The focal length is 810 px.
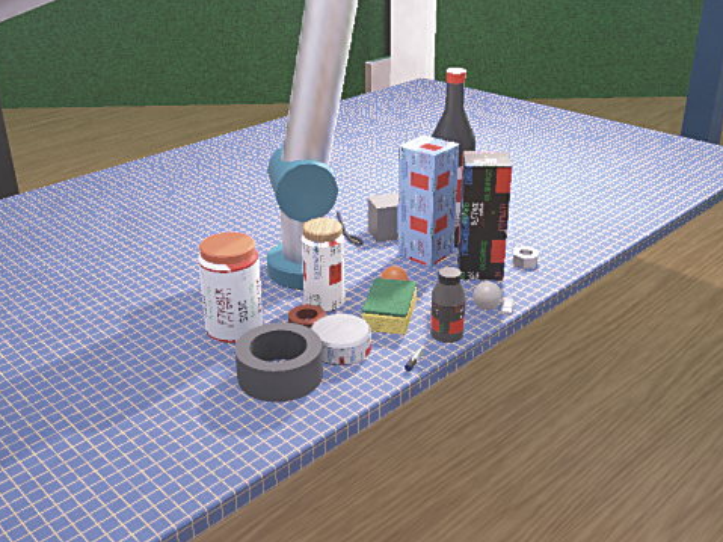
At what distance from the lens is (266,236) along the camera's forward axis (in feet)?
4.785

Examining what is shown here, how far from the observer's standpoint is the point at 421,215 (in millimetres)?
1317

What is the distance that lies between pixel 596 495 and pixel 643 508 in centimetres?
9.7

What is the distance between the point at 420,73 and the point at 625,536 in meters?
1.387

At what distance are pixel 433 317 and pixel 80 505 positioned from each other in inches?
20.59

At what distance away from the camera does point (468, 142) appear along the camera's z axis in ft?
4.361

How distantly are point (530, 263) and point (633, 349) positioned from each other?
1.123 m

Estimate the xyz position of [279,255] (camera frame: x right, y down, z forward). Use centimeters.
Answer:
(-13.3, -2.5, 131.2)

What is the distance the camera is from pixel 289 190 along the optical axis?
3.957ft

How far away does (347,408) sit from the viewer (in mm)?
1019

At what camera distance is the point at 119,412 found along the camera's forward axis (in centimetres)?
101.1

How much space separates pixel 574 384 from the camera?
217.9 centimetres

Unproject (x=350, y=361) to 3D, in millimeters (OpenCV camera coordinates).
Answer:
(-15, 122, 1095)

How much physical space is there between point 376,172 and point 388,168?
37 millimetres

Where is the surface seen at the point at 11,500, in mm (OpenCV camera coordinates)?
(-383, 251, 877)

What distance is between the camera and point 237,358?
3.390ft

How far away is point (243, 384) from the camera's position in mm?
1041
